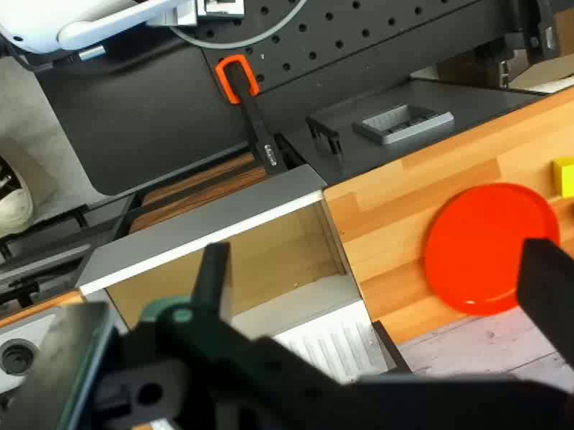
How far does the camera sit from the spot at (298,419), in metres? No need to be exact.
0.08 metres
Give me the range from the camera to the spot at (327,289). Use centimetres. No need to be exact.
77 centimetres
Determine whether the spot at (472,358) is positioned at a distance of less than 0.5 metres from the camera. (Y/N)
N
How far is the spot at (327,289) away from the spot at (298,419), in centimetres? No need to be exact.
69 centimetres
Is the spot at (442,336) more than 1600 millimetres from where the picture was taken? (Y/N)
N
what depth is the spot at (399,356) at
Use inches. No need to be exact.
25 inches
